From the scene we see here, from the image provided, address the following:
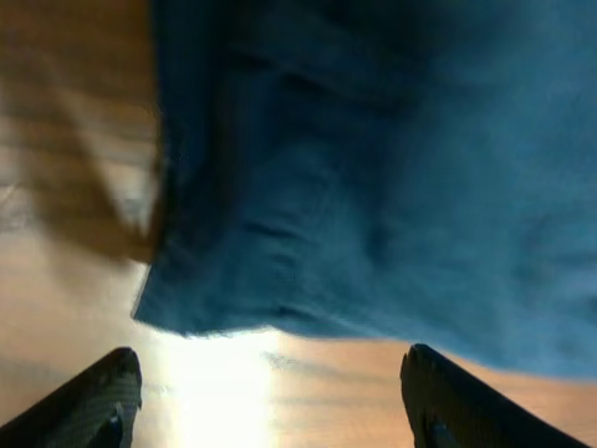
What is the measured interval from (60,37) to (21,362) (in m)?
0.092

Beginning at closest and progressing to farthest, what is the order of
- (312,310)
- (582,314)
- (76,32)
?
(76,32), (312,310), (582,314)

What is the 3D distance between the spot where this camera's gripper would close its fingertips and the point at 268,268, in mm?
29

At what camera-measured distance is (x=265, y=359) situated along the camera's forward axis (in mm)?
140

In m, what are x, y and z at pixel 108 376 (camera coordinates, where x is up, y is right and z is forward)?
(-0.030, -0.037, 0.076)

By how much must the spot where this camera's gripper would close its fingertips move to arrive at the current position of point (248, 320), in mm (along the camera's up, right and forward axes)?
(4, -8, 27)

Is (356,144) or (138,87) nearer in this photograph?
(138,87)

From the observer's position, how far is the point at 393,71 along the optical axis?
0.334 feet

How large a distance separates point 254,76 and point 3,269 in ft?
0.263

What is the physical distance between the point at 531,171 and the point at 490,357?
8.0 centimetres

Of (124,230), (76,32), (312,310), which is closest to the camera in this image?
(76,32)

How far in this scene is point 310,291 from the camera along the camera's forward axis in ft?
0.405

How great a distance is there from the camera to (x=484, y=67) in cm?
10.7

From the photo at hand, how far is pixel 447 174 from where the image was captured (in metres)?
0.120

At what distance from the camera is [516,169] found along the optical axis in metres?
0.127

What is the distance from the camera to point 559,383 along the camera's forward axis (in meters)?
0.199

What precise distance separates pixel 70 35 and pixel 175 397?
0.377 feet

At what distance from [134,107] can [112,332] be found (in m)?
0.068

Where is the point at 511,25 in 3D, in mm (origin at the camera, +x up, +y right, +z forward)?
(49, 53, 103)

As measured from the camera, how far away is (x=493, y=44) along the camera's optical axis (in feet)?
0.341

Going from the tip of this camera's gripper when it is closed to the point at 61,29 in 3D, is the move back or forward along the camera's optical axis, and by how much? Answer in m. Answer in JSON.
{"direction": "back", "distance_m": 0.017}

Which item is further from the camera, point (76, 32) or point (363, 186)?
point (363, 186)

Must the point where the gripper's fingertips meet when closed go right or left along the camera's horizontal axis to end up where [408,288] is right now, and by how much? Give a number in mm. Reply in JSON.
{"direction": "right", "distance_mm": 43}

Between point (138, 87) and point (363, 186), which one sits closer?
point (138, 87)

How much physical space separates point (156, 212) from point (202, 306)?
31 mm

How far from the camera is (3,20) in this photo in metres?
0.075

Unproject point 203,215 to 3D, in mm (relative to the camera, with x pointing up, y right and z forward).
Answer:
(2, -25, 104)
